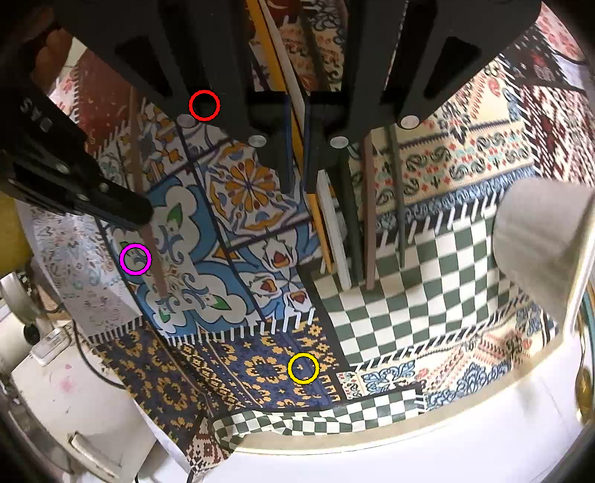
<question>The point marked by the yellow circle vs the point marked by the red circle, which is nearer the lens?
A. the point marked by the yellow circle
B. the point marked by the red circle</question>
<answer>B</answer>
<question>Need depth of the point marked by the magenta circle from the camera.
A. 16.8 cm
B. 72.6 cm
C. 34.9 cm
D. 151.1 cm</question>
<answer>A</answer>
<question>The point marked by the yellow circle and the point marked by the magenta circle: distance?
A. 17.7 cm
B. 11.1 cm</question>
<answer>A</answer>
